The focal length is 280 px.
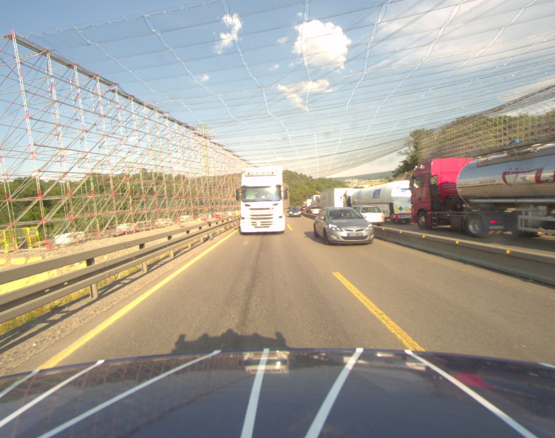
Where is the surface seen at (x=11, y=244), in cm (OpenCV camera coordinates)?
(-2456, 236, 2448)

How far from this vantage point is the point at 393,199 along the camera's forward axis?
2004cm

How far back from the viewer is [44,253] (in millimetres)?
20042

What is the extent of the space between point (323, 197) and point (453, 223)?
35954 mm

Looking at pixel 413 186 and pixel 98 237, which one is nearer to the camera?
pixel 413 186

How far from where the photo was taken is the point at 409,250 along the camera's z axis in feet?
31.4

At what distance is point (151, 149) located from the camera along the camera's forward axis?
34.8 metres

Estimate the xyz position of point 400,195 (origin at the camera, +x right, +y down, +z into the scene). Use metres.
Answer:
(8.74, -1.68, 20.15)

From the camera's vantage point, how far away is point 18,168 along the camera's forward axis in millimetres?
23322

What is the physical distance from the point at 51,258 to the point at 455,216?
24710 mm

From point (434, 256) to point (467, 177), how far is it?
248 inches

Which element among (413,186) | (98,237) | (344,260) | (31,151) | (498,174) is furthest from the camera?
(98,237)

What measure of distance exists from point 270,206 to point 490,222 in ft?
33.3

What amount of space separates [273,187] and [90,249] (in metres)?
14.6

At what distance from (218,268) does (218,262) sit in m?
0.86

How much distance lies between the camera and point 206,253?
10198 mm

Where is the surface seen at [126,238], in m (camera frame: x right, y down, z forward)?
(-13.79, 1.80, 24.46)

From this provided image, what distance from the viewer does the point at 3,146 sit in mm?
20694

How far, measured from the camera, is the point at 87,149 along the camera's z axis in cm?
2476

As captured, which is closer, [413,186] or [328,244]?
[328,244]

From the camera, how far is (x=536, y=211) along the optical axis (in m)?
9.80

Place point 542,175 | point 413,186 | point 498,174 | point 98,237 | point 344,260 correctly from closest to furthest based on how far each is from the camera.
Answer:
point 344,260 → point 542,175 → point 498,174 → point 413,186 → point 98,237
